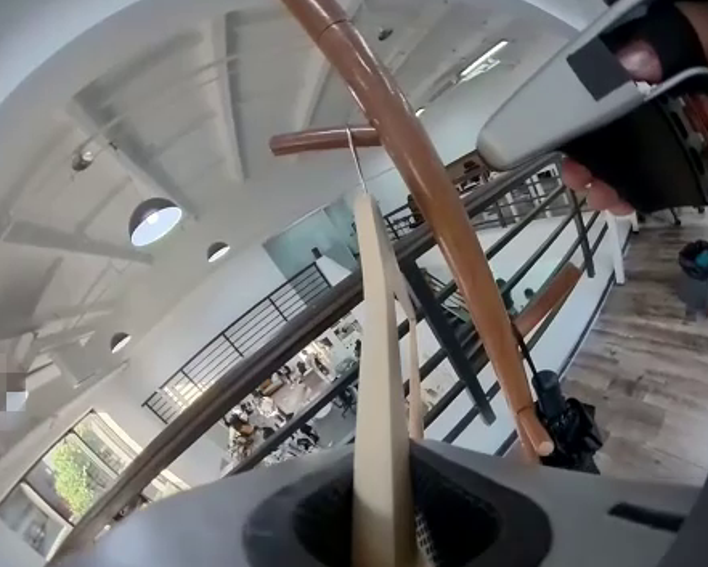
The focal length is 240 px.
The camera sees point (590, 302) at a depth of 106.7 cm.
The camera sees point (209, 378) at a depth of 526.2 cm.
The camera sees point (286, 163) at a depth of 583.3 cm.
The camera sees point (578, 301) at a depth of 112.3 cm.
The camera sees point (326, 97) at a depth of 418.8 cm.
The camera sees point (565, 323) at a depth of 107.6 cm.
